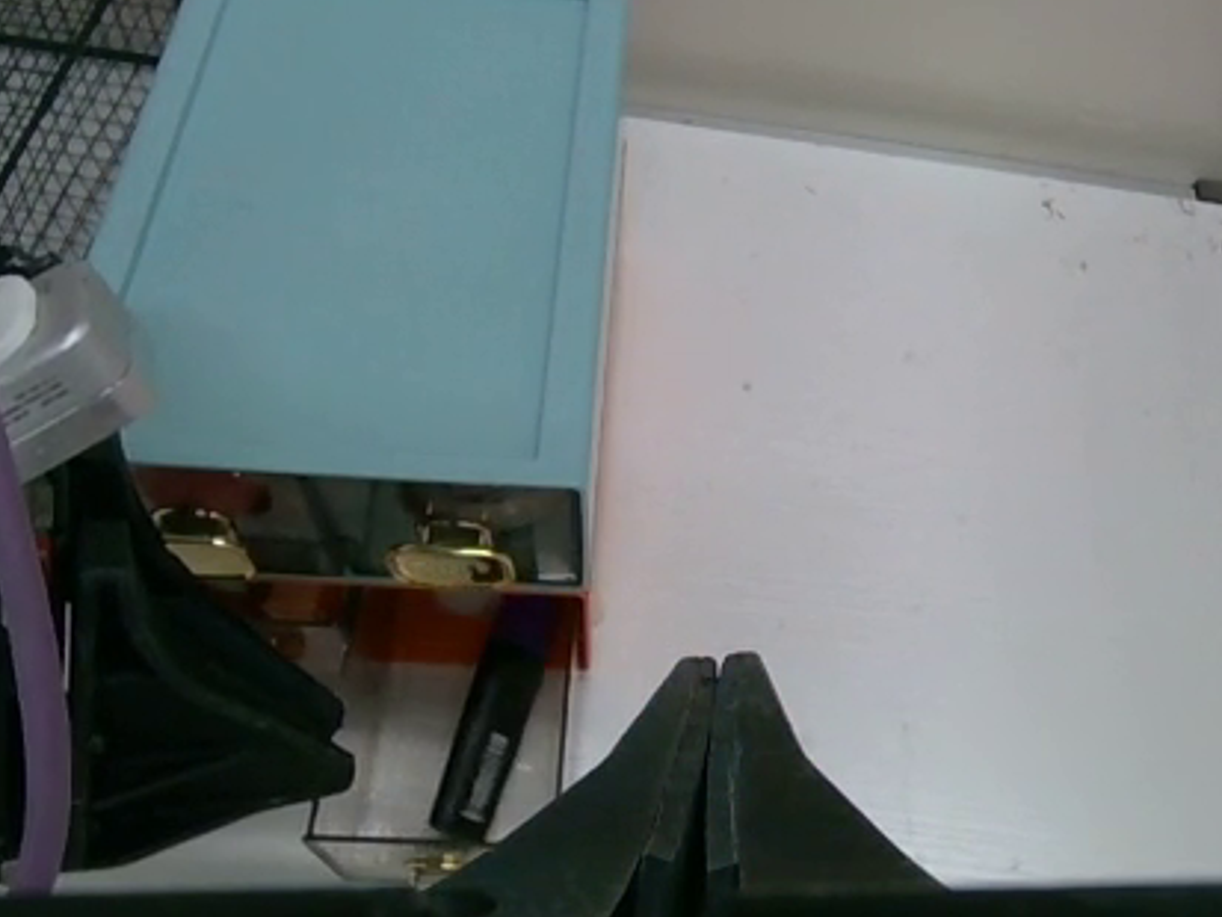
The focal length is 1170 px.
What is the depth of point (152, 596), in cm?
31.6
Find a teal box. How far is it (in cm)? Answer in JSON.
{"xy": [353, 246], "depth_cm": 38.1}
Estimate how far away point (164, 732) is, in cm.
30.7
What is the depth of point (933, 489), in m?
0.534
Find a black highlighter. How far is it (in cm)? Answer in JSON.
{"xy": [510, 670], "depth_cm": 44.5}
